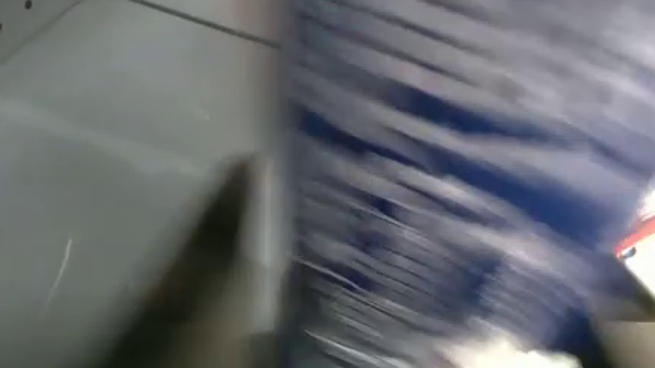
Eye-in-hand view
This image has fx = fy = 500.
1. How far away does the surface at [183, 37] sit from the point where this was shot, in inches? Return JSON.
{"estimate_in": 12.3}
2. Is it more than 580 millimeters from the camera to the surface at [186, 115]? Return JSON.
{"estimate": false}
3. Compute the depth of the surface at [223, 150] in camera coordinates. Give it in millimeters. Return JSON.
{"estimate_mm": 261}
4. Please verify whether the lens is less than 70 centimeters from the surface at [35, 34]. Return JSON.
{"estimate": true}
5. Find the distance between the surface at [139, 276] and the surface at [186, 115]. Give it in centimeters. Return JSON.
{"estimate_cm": 9.8}
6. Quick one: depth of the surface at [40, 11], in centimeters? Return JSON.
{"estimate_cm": 29.3}
